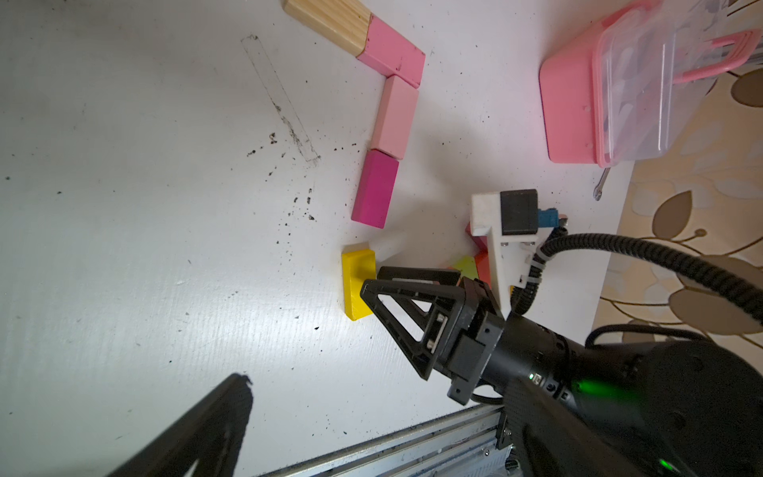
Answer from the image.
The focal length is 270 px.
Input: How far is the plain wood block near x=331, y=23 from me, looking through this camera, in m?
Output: 0.192
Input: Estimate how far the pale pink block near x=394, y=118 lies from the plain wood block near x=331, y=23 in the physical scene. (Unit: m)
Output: 0.079
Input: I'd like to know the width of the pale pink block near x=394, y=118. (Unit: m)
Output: 0.033
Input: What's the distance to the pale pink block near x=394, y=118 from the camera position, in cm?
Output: 23.3
